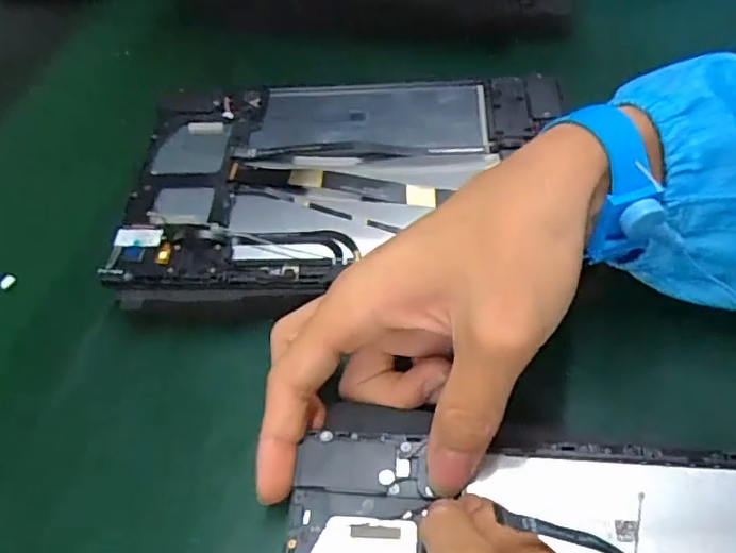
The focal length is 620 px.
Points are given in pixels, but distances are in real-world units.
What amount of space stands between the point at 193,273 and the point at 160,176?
7.6cm

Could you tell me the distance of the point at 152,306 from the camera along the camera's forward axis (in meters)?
0.30

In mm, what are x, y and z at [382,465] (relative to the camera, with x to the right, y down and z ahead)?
(6, 74, 241)

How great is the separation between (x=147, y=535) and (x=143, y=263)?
0.13m

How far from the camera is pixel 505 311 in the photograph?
0.667ft

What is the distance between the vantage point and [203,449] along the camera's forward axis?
11.27 inches

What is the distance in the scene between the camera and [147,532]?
0.885 feet

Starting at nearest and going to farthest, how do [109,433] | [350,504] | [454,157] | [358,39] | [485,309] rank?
[485,309]
[350,504]
[109,433]
[454,157]
[358,39]

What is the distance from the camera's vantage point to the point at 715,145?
236mm

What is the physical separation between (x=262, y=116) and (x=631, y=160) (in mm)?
220

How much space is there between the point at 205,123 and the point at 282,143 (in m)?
0.05

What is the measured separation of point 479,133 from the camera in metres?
0.34

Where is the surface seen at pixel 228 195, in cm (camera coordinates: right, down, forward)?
(-7.6, -4.4, 33.5)

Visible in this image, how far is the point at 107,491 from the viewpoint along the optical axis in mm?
281

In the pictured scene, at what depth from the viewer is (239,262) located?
0.31 m

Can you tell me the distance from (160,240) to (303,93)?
0.13 meters

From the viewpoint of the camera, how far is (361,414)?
26.3 cm

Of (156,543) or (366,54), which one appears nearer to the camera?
(156,543)

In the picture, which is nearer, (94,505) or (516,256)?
(516,256)

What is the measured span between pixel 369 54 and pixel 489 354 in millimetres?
320

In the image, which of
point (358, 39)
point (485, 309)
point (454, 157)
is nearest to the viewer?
point (485, 309)

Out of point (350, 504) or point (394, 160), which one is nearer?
point (350, 504)

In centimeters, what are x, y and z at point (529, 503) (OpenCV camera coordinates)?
(6.4, 9.0, 24.4)
